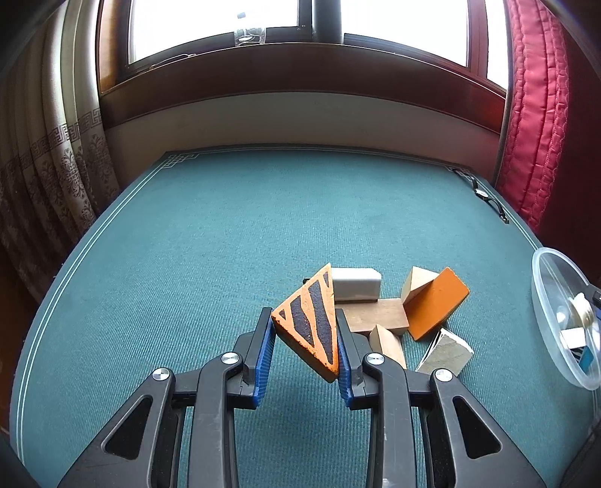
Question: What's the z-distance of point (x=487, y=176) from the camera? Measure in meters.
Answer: about 0.468 meters

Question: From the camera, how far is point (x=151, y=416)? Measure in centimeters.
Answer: about 4.5 centimeters

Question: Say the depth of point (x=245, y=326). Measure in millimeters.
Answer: about 168 millimeters

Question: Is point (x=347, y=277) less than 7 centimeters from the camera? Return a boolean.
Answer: false

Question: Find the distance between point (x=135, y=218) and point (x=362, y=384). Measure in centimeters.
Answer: about 34.3 centimeters

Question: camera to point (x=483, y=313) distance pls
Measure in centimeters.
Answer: about 16.9 centimeters

